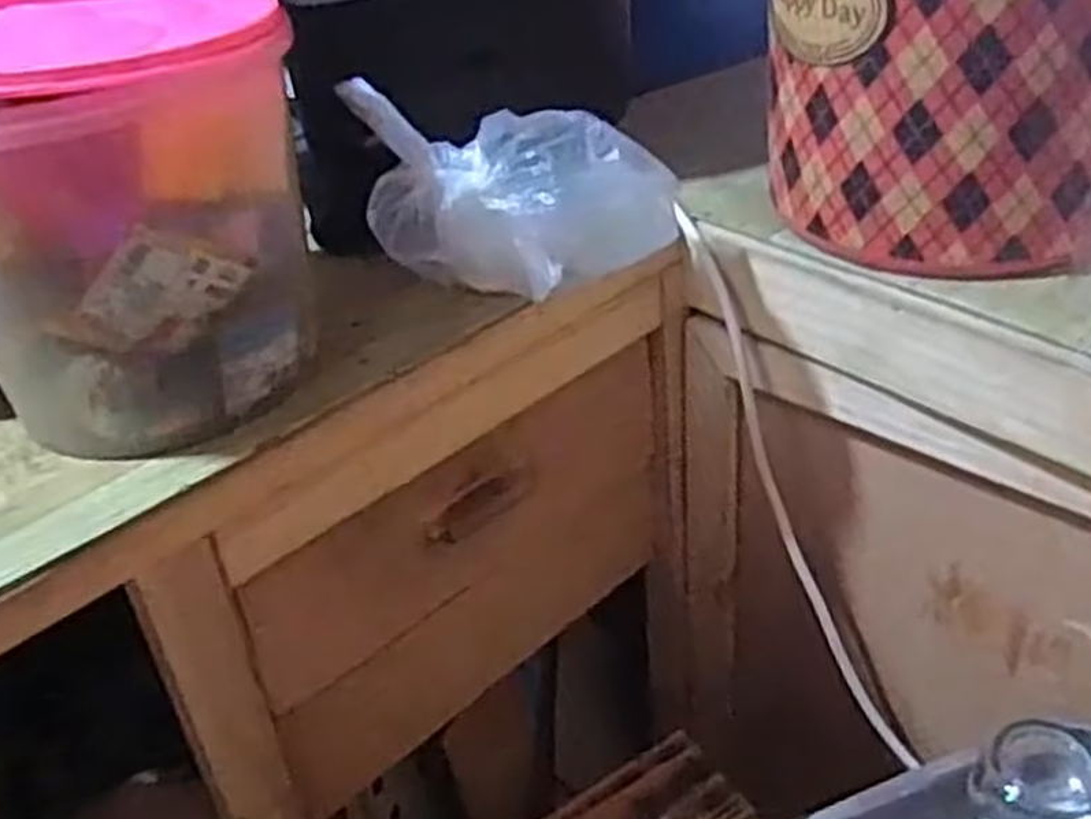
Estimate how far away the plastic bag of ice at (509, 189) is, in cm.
77.7
